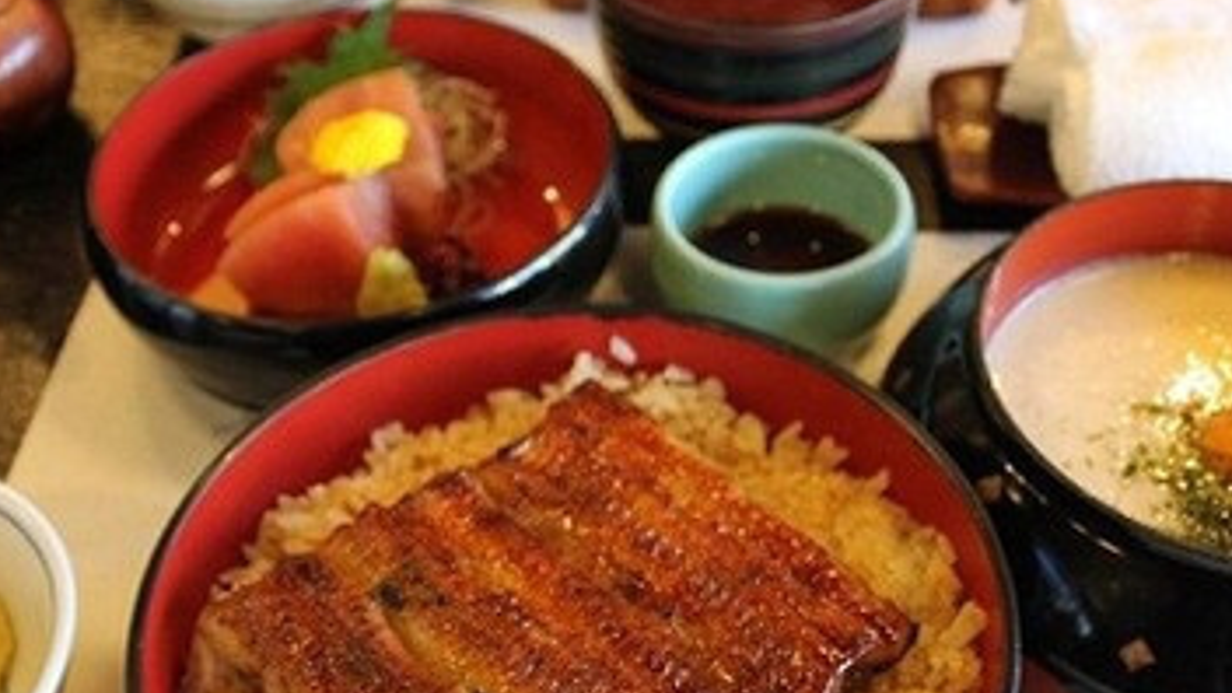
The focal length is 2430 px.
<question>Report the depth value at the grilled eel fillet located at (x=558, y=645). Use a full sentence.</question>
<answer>From the lens, the grilled eel fillet located at (x=558, y=645) is about 47.7 cm away.</answer>
